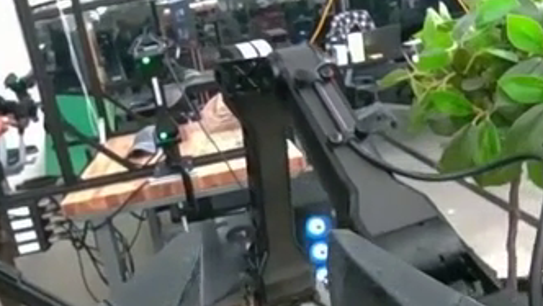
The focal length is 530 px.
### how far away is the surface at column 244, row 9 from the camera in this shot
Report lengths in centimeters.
421.8 centimeters

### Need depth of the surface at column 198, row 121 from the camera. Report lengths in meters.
2.169 meters

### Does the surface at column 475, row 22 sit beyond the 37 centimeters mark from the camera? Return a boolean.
true

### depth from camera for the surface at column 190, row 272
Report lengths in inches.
3.3 inches

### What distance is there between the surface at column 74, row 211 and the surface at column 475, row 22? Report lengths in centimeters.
139.3 centimeters

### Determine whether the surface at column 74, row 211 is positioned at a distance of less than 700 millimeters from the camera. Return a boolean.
false

